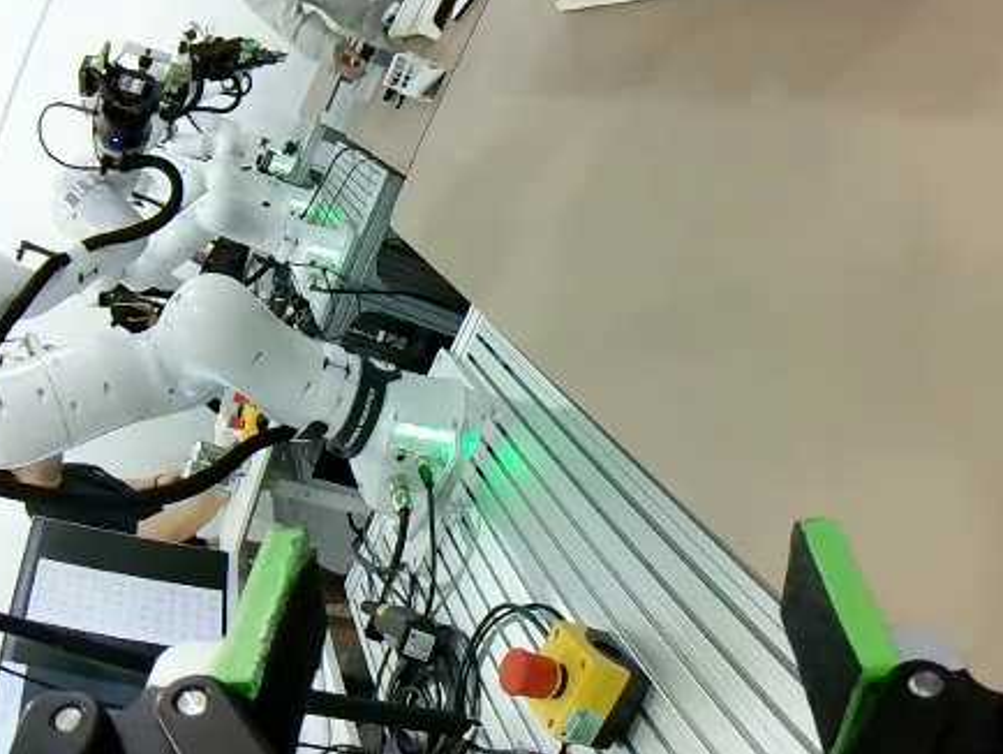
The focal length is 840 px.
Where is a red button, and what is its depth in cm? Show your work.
Position in the image: (528, 676)
Edge pixels: (500, 674), (565, 674)
Size in the image = 565 − 500 = 65 px
Real size ≈ 5.0 cm
Distance from the camera = focal length × real size ÷ size in the image = 840 × 5.0 ÷ 65 = 64.6 cm
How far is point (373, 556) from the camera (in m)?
1.117
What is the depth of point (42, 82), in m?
4.296
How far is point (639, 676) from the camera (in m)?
0.622
